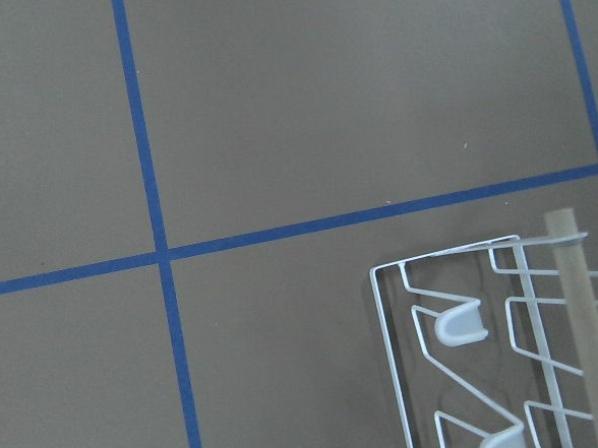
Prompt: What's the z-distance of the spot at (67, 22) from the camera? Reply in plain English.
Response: The distance between the lens and the spot at (67, 22) is 41.6 centimetres.

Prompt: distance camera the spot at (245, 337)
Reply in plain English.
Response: The spot at (245, 337) sits 39.5 centimetres from the camera.

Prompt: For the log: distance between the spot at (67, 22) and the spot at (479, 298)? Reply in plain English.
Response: Going straight from the spot at (67, 22) to the spot at (479, 298) covers 43.3 centimetres.

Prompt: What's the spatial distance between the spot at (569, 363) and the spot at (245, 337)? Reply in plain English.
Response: From the spot at (569, 363) to the spot at (245, 337) it is 28.2 centimetres.

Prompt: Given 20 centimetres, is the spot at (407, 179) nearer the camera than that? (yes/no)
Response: No

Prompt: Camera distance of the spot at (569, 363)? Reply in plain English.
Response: The estimated depth of the spot at (569, 363) from the camera is 40.8 centimetres.

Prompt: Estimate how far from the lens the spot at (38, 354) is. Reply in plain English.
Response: The depth of the spot at (38, 354) is 38.4 centimetres.

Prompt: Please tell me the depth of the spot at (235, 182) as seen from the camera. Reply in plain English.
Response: The spot at (235, 182) appears at a camera distance of 41.0 centimetres.

